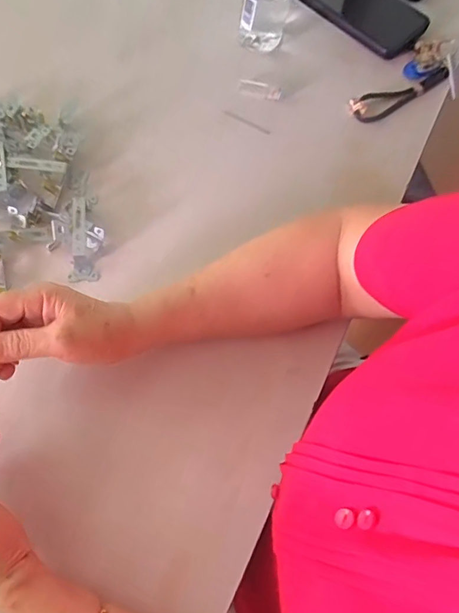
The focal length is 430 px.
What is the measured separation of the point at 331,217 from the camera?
0.422 metres

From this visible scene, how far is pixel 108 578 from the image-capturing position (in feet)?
1.078

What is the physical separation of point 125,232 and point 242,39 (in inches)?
12.30

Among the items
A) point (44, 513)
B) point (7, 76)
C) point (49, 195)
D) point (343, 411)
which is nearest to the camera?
point (343, 411)

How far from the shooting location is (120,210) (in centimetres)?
49.8

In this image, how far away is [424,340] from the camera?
29.2 cm

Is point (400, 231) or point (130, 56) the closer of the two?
point (400, 231)

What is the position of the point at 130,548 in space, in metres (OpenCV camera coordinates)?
(-0.092, 0.226, 0.351)

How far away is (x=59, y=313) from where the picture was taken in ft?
1.090

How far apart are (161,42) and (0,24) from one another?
7.97 inches

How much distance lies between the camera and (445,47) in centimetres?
64.9

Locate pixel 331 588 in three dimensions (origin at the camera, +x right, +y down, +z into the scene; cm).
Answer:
(6.0, 17.3, 24.7)

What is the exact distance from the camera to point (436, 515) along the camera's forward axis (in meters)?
0.232

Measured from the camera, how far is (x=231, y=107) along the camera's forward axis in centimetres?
58.0

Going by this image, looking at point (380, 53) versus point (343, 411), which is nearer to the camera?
point (343, 411)

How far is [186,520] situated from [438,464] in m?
0.232

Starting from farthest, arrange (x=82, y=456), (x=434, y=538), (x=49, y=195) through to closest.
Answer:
(x=49, y=195), (x=82, y=456), (x=434, y=538)

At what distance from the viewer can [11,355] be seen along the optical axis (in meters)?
0.317

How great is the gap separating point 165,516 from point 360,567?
197mm

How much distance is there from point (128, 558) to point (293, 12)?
0.693 metres

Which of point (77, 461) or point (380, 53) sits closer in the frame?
point (77, 461)

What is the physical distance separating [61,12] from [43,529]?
24.69 inches

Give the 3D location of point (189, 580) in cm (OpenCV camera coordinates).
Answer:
(-3.7, 25.0, 34.6)
